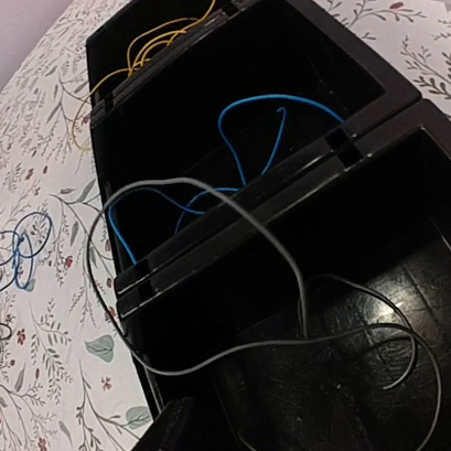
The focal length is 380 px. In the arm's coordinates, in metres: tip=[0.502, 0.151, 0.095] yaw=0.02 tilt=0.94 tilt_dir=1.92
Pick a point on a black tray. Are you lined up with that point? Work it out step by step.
Black tray: at (409, 217)
Going straight down, the gripper lands at: (335, 398)
Error right in the picture ≈ 0.046 m
Error up in the picture ≈ 0.075 m
Picture right, in the arm's axes = (cos(yaw), sin(yaw)) = (cos(0.02), sin(0.02)) = (1.000, 0.020)
Picture up, in the arm's axes = (-sin(yaw), cos(yaw)) = (-0.020, 1.000)
Move = error right × picture right + error up × picture up = 0.046 × (1.000, 0.020) + 0.075 × (-0.020, 1.000) = (0.044, 0.076) m
New position = tip + move = (0.502, 0.151) + (0.044, 0.076) = (0.546, 0.227) m
Distance to move = √(0.044² + 0.076²) = 0.088 m
Lined up (within 0.02 m)? 0.088 ≥ 0.02, so no
